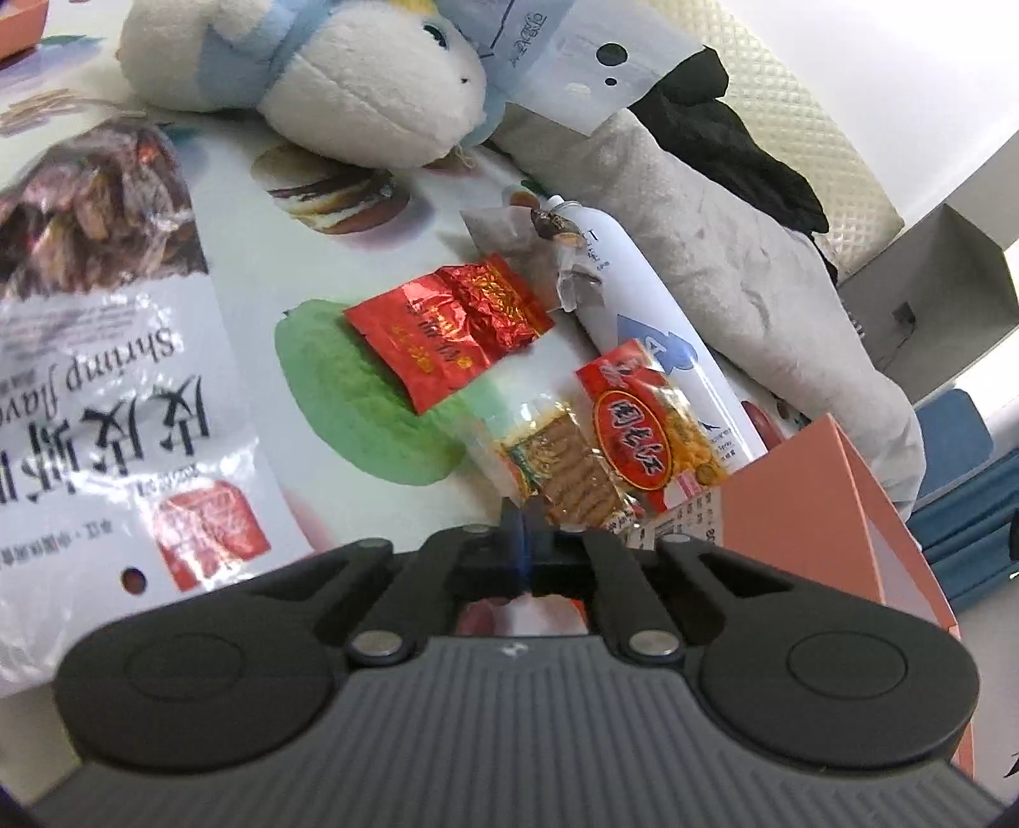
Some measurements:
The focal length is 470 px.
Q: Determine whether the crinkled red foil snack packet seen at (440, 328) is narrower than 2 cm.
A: no
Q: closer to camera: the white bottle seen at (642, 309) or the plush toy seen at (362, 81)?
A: the plush toy
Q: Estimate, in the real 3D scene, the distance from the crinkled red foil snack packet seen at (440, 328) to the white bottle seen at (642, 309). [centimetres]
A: approx. 12 cm
